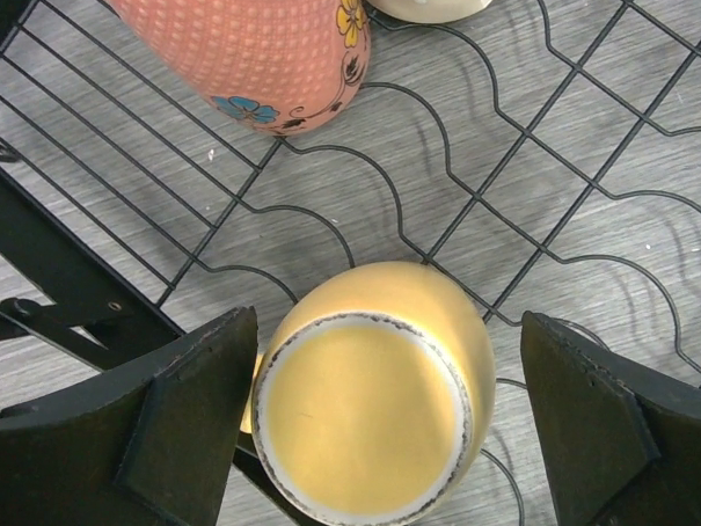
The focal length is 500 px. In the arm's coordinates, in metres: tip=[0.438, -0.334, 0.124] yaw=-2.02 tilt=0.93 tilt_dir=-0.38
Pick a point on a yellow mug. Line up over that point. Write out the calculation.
Yellow mug: pixel (366, 423)
Spot straight below the gripper: (387, 323)
Error right in the picture ≈ -0.003 m
Error up in the picture ≈ -0.024 m
Picture right, in the arm's axes = (cos(yaw), sin(yaw)) = (cos(-2.02), sin(-2.02)) = (-0.434, -0.901)
Picture up, in the arm's axes = (-sin(yaw), cos(yaw)) = (0.901, -0.434)
Move = error right × picture right + error up × picture up = -0.003 × (-0.434, -0.901) + (-0.024) × (0.901, -0.434) = (-0.020, 0.013) m
Target = tip + move = (0.438, -0.334) + (-0.020, 0.013) = (0.418, -0.321) m
Length of the move = √((-0.020)² + 0.013²) = 0.024 m
Lined up before the move (within 0.02 m)? 0.024 ≥ 0.02, so no
